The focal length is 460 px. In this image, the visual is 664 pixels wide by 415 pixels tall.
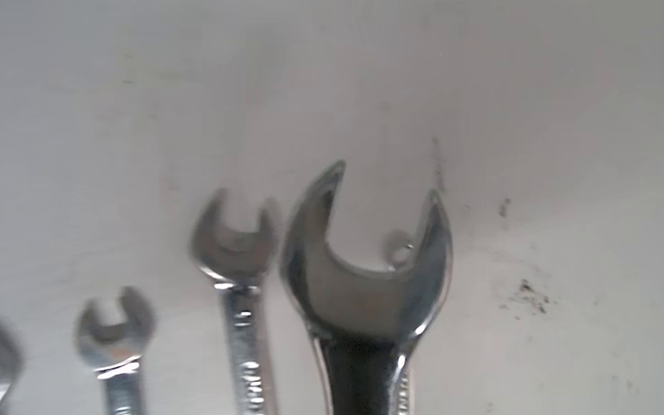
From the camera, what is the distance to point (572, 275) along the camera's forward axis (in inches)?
7.87

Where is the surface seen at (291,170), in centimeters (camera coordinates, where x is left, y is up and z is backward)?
(1.5, 1.2, -17.6)

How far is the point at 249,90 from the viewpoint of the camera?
0.571 ft

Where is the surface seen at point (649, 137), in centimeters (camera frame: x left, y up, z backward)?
(-14.9, 3.0, -21.2)

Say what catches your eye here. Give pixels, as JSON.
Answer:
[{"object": "shiny wrench", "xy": [367, 288]}]

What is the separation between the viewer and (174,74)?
16.9 centimetres

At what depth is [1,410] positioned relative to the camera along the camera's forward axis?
0.152 metres

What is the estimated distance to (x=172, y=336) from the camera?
16.4cm

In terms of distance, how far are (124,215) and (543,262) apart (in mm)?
169

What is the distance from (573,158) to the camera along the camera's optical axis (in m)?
0.203

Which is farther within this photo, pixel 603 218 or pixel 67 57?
pixel 603 218

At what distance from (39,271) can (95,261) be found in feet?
0.057

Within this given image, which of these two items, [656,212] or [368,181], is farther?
[656,212]

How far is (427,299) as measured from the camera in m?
0.099

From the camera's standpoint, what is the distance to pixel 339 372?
3.53 inches

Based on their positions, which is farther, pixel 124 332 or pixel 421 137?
pixel 421 137

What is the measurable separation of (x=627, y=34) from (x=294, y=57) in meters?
0.154

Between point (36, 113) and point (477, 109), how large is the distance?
16.2 cm
